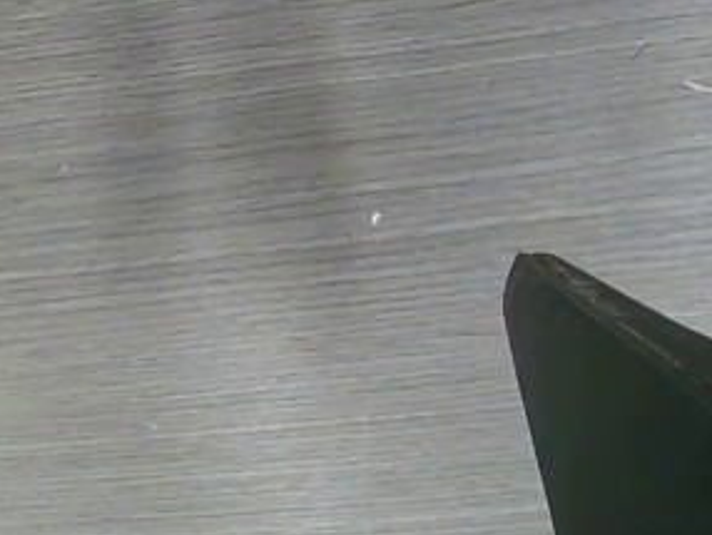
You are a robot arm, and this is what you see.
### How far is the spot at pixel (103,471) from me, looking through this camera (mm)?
approx. 297 mm

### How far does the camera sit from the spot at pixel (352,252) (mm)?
approx. 285 mm

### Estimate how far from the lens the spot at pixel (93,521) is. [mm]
approx. 301 mm

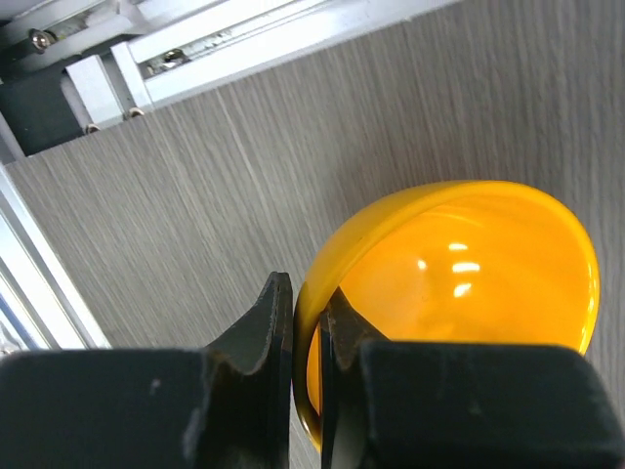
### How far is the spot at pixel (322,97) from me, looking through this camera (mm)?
approx. 164 mm

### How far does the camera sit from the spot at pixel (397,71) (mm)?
approx. 155 mm

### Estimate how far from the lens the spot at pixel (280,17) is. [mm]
approx. 173 mm

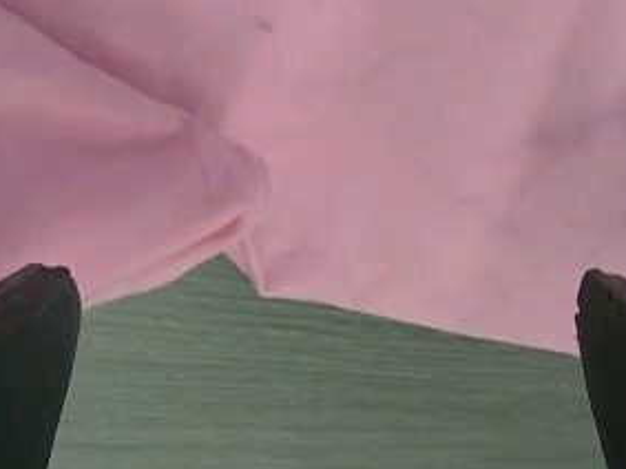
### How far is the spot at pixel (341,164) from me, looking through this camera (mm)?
approx. 272 mm

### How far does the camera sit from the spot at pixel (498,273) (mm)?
approx. 329 mm

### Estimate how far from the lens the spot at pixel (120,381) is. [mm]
approx. 263 mm

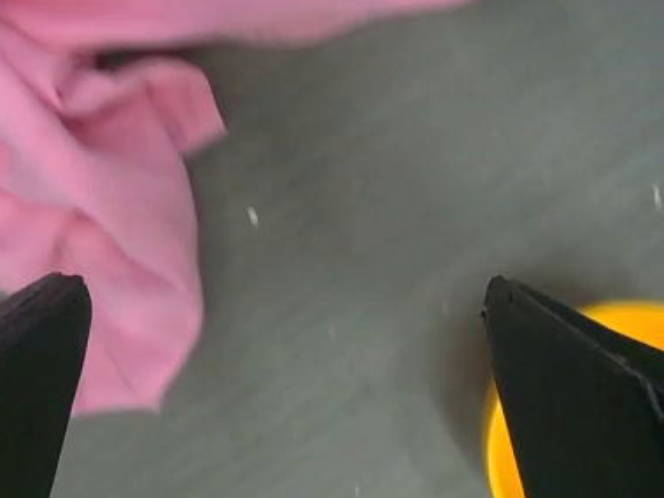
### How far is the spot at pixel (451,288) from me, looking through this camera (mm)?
approx. 317 mm

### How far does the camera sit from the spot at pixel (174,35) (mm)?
approx. 248 mm

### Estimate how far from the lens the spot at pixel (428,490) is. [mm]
approx. 325 mm

